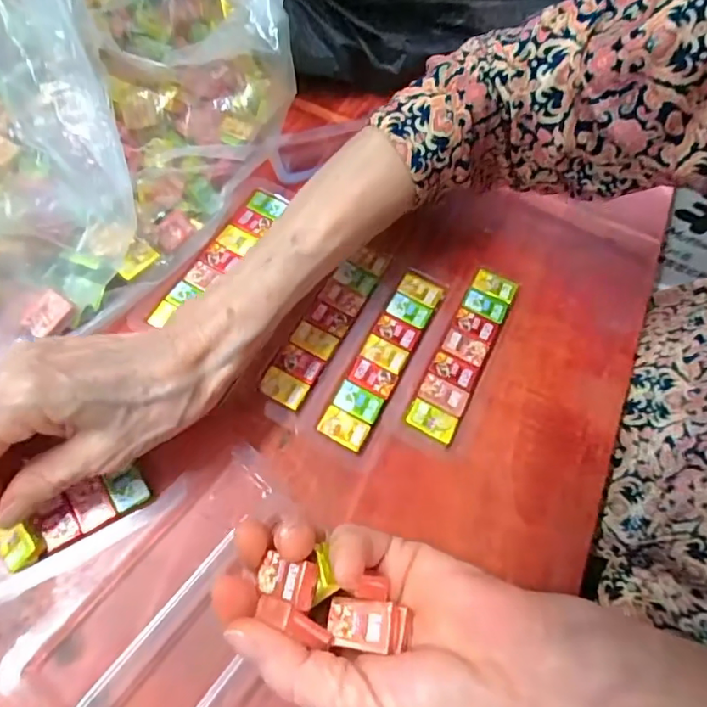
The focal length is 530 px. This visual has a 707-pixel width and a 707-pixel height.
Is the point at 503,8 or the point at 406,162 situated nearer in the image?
the point at 406,162

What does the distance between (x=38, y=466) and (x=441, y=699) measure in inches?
7.10

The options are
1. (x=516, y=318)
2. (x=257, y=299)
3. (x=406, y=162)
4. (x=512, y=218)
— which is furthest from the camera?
(x=512, y=218)

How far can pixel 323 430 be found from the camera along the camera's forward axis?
0.286 metres

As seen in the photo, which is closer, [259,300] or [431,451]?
[259,300]

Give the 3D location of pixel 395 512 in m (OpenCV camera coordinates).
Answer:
(0.021, 0.080, 0.281)

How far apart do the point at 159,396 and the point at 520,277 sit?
23.6 cm

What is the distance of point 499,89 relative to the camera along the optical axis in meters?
0.269

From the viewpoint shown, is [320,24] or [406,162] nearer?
[406,162]

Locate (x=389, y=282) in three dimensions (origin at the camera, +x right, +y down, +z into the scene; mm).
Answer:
(22, -45, 331)

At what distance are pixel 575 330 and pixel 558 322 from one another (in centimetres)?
1.2

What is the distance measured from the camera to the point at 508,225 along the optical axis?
14.67 inches

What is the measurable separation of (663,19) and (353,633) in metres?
0.273

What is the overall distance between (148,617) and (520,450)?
204 mm

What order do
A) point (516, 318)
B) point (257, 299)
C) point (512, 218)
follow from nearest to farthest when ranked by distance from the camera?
point (257, 299) → point (516, 318) → point (512, 218)

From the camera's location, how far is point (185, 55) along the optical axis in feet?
1.082

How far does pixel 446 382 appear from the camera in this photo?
12.06 inches

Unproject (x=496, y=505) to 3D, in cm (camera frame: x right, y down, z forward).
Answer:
(7.3, 7.7, 28.8)

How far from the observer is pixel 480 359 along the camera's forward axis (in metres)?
0.315

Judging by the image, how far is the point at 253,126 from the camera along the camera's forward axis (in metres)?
0.361

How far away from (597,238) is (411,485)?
22.5 cm

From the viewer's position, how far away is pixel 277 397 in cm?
28.9

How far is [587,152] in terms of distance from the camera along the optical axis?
27.6 cm
